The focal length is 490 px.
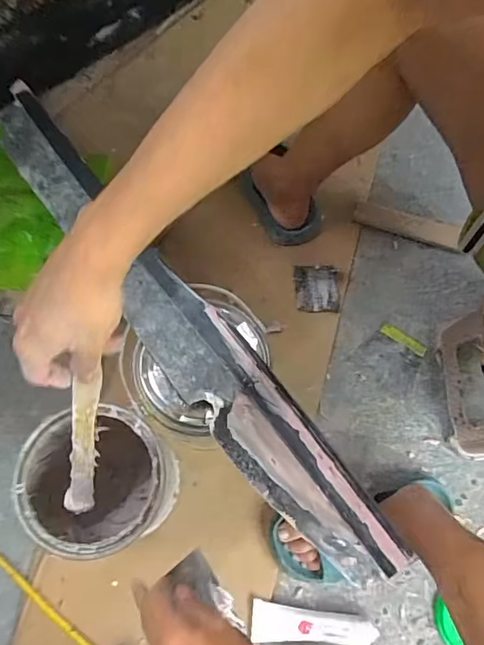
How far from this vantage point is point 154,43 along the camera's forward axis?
3.188 ft

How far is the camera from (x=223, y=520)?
28.39 inches

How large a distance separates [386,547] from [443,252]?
0.553 metres

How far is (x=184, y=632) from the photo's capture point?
0.360 metres

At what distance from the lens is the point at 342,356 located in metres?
0.785

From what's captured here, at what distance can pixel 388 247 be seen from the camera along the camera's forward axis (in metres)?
0.843

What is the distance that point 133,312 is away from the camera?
576mm

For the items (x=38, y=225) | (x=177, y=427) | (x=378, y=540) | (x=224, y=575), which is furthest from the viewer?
(x=38, y=225)

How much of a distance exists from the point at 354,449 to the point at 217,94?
60.1cm

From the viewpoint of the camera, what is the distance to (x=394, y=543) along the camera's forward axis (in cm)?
45.2

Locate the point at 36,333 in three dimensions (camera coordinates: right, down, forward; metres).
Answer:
(-0.134, 0.007, 0.318)

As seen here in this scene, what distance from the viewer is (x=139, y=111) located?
93.6 cm

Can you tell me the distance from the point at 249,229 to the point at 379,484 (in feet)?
1.503

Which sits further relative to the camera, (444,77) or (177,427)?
(177,427)

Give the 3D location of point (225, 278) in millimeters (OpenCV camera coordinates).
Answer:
(-28, -72, 814)

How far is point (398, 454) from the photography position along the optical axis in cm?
74.5

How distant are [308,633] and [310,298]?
1.591 ft

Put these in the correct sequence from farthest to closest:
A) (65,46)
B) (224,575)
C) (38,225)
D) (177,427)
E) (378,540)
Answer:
(65,46)
(38,225)
(224,575)
(177,427)
(378,540)

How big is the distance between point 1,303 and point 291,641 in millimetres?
660

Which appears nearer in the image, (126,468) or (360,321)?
(126,468)

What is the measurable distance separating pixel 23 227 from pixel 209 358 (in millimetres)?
457

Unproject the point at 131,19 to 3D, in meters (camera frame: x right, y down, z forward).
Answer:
(-0.219, -0.599, 0.983)

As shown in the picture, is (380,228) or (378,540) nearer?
(378,540)
